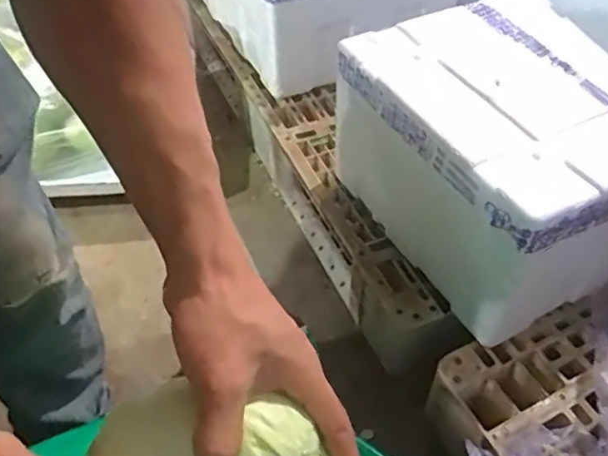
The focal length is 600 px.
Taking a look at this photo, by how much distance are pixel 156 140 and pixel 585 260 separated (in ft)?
1.97

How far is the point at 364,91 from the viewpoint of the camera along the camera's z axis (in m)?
0.84

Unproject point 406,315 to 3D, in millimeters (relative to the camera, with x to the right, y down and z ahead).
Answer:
(151, 128, 869)

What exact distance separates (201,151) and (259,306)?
0.316 feet

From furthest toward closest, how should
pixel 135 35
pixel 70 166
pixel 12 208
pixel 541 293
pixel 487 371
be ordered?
pixel 70 166 > pixel 487 371 > pixel 541 293 > pixel 12 208 > pixel 135 35

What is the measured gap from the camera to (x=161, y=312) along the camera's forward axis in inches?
41.82

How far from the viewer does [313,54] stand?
1.13 m

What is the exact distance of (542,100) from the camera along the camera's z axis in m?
0.77

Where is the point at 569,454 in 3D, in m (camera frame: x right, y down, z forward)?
(0.315, 0.268, 0.699)

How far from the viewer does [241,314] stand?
34.4 cm

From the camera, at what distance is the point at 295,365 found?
14.06 inches

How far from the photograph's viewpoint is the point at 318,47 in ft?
3.68

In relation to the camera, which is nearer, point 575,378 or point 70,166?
point 575,378

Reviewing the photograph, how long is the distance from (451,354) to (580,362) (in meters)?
0.17

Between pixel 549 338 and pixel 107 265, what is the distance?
0.74 m

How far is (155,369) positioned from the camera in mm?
987

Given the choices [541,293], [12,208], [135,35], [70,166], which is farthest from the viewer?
[70,166]

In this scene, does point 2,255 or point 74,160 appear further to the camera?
point 74,160

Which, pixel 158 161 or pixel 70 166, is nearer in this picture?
pixel 158 161

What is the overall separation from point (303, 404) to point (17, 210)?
0.31m

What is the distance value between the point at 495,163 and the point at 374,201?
0.916 feet

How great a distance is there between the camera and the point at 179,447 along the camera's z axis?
357 millimetres

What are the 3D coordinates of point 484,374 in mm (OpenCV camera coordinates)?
(247, 199, 809)
